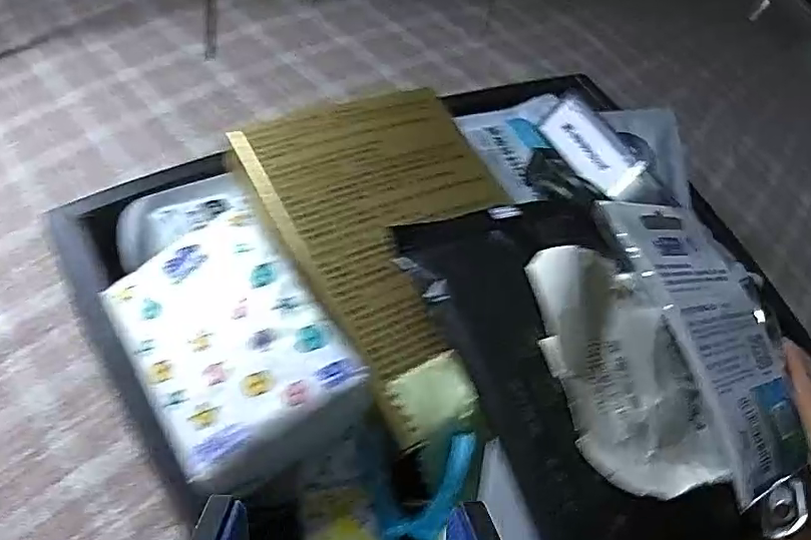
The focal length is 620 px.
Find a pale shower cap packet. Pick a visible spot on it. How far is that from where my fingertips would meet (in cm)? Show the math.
Where the fingertips would meet: pixel (342, 506), depth ≈ 13.1 cm
Pale shower cap packet: pixel (251, 379), depth ≈ 16.2 cm
Ahead = object depth - fingertip depth = 16.2 - 13.1 = 3.1 cm
Right of the fingertips ≈ -2.4 cm
Down from the fingertips ≈ -2.6 cm
Total distance = sqrt(ahead^2 + right^2 + down^2) = sqrt(3.1^2 + (-2.4)^2 + (-2.6)^2) = 4.7 cm
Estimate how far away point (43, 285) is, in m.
0.248
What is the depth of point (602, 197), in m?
0.206
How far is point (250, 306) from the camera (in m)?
0.171
